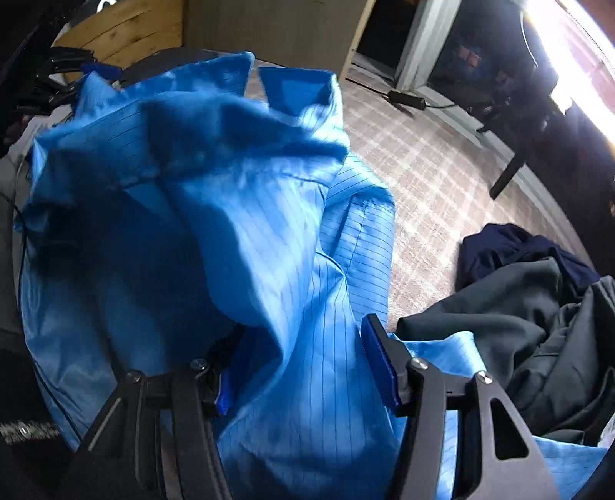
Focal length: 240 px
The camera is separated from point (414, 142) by 26.2 centimetres.
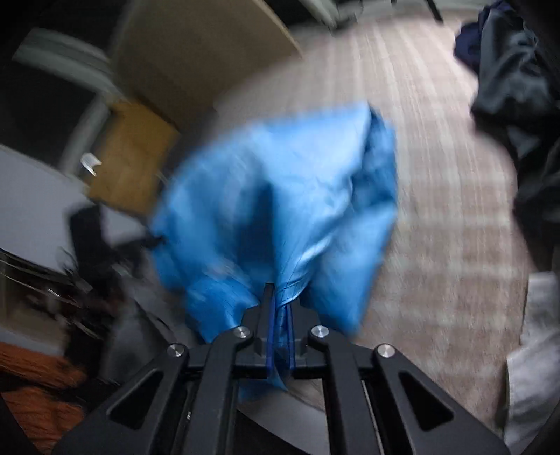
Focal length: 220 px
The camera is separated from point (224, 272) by 15.6 centimetres.
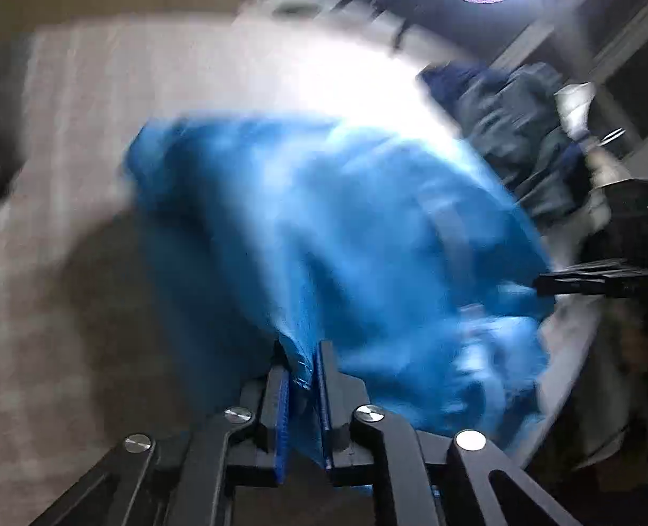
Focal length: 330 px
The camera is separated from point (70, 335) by 13.6 centimetres.
